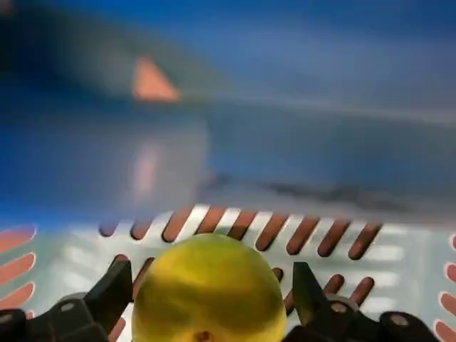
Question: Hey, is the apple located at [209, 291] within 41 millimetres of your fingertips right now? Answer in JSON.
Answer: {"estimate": true}

